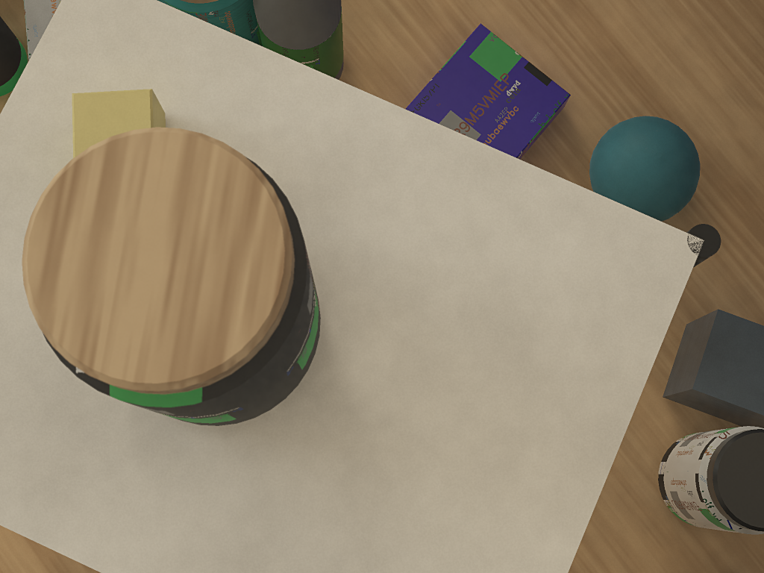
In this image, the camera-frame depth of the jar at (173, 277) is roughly 0.312 m.
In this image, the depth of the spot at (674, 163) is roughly 0.700 m.
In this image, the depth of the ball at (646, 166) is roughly 0.699 m.
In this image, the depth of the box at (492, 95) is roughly 0.749 m.
